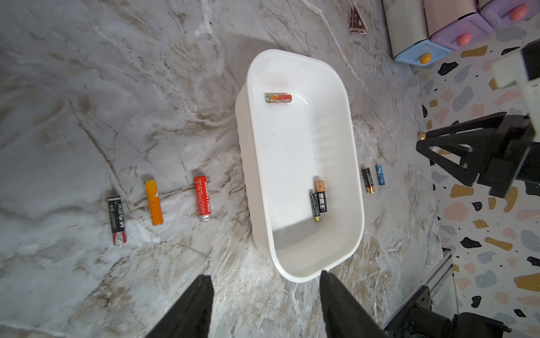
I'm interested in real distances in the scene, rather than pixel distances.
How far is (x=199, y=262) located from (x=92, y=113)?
175 mm

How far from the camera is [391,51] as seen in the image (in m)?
0.472

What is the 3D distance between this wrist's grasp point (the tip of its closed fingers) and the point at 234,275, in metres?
0.161

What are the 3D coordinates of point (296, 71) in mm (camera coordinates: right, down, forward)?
(40, -130, 253)

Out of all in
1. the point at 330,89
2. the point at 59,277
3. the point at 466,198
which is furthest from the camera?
the point at 466,198

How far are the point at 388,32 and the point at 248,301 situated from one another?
65.2 cm

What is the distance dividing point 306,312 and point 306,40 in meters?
0.422

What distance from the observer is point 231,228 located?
0.240 meters

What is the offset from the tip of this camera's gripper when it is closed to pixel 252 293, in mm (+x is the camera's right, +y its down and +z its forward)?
(-19, 94, 153)

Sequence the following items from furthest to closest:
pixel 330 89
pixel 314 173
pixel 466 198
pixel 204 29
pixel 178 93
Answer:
1. pixel 466 198
2. pixel 314 173
3. pixel 330 89
4. pixel 204 29
5. pixel 178 93

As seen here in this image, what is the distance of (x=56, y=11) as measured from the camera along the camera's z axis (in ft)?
0.556

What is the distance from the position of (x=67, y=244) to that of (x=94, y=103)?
12.0 cm

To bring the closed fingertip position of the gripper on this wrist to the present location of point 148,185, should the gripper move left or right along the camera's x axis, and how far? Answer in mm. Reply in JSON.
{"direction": "left", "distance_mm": 119}

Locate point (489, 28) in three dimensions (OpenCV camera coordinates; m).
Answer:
(0.478, -0.298, 0.409)

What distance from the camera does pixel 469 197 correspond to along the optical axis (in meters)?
0.569

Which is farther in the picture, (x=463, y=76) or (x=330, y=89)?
(x=463, y=76)

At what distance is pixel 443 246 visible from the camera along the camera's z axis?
0.636 meters

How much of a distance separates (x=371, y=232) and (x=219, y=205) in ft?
1.076

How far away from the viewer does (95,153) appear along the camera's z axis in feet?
0.579

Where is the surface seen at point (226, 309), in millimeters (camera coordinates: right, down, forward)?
(-49, 151, 229)

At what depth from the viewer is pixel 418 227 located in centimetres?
51.0

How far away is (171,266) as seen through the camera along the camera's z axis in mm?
202

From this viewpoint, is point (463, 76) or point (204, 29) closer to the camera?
point (204, 29)

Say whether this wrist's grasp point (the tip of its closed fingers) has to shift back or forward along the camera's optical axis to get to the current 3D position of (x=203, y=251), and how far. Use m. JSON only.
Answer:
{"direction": "forward", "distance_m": 0.125}

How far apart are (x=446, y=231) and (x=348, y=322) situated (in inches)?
31.80

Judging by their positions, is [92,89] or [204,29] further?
[204,29]

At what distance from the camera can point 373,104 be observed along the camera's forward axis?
0.433m
